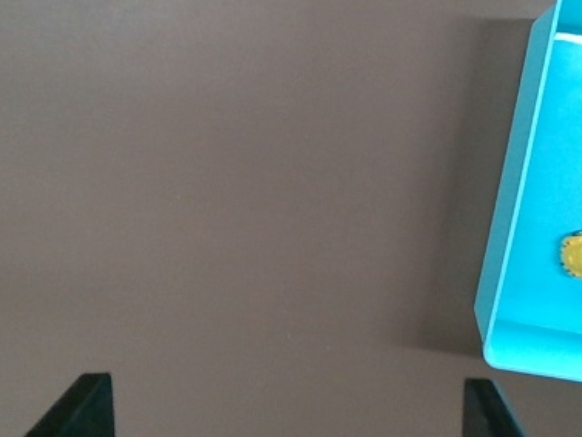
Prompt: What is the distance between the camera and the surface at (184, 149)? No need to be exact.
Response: Around 24 inches.

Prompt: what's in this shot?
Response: A plain brownish-grey surface with part of a bright blue bin at the right edge holding a small yellow object, and two dark gripper fingers at the bottom.

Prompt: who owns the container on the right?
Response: Can't tell who owns it from a photo.

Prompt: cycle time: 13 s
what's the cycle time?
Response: 13 s

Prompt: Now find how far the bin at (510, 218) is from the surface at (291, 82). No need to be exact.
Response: Around 10 inches.

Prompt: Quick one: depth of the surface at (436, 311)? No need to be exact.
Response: Around 24 inches.

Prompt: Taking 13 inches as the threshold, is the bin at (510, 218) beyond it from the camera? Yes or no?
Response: Yes.

